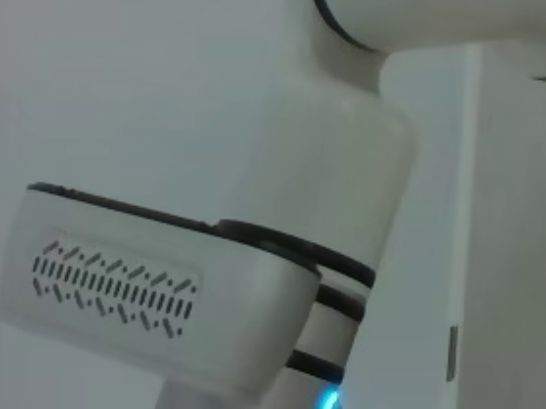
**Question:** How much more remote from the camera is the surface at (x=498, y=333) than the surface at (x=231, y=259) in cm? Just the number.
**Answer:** 144.5

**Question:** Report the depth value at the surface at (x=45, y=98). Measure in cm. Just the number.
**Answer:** 95.2

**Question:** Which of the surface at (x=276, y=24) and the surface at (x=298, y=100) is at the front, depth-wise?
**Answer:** surface at (x=298, y=100)

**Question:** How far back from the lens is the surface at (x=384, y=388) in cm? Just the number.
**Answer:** 90.6

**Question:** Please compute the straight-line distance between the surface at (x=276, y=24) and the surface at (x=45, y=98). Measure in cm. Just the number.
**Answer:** 19.3

